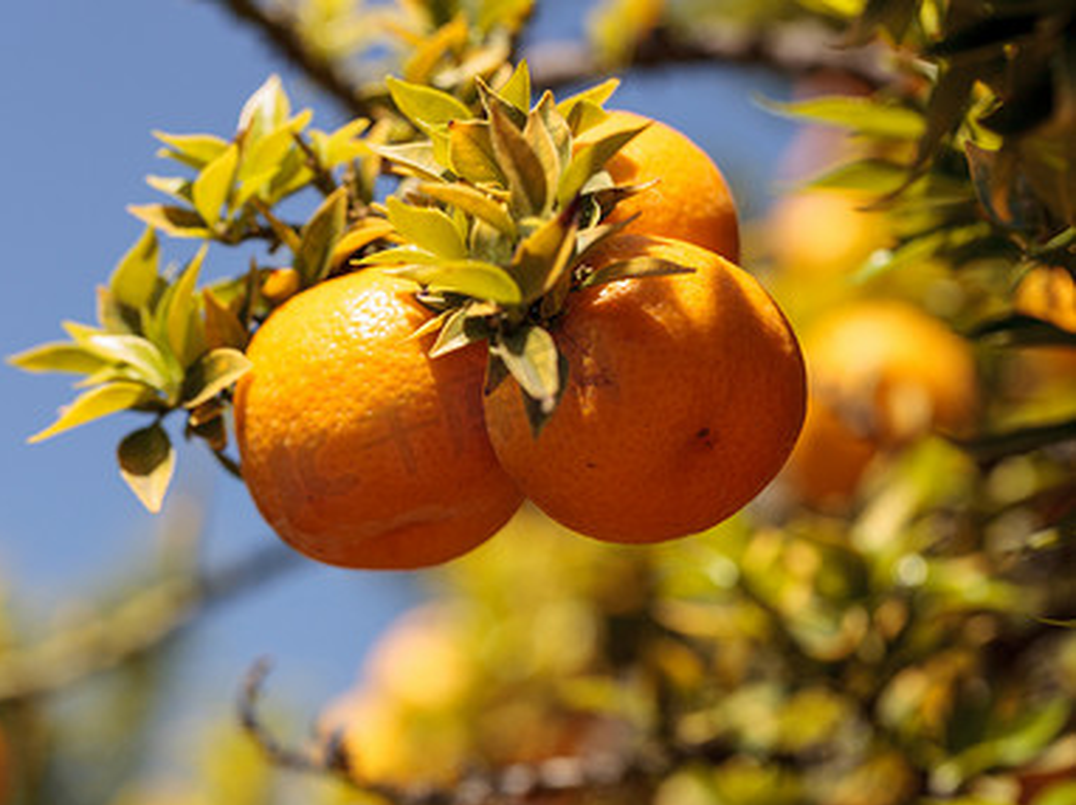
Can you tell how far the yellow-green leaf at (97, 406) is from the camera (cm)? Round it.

approximately 37 centimeters

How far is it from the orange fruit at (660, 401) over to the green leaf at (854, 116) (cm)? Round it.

approximately 12 centimeters

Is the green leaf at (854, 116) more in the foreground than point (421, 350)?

nope

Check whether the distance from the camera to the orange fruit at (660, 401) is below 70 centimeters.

yep

